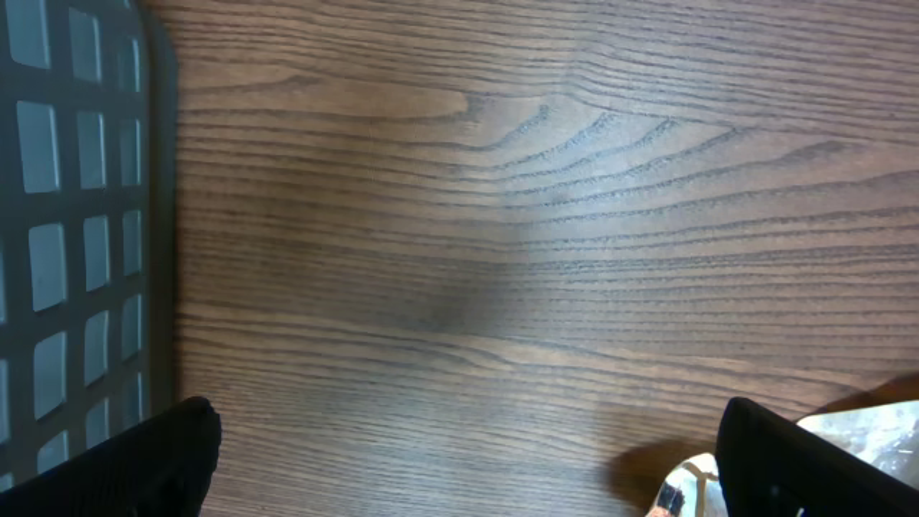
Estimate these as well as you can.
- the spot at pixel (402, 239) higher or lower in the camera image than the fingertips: higher
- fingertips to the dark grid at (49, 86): 15.6 centimeters
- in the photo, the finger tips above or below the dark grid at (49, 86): below
